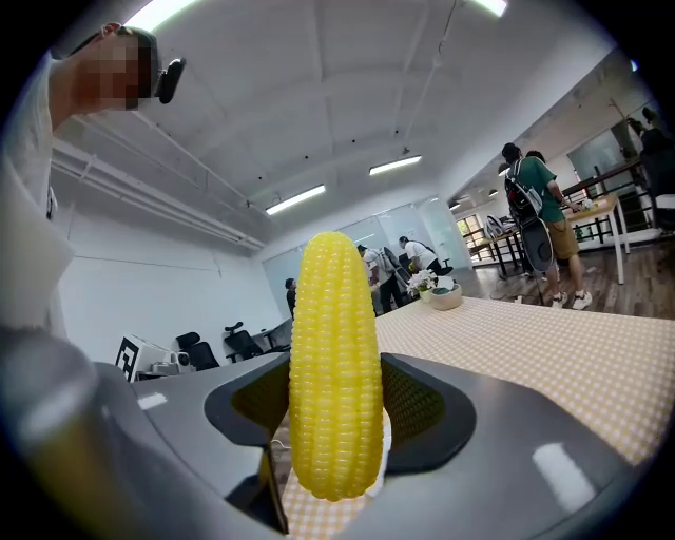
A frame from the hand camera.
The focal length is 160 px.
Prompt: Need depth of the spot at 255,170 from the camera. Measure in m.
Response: 2.571 m.

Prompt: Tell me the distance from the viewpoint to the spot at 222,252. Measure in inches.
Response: 113.2 in.

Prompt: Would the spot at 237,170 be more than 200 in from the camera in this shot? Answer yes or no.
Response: No.

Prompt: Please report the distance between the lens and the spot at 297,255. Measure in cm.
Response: 388.5 cm.

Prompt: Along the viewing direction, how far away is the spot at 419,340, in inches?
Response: 21.4 in.

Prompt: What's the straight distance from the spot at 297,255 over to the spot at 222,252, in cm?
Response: 173.5 cm.

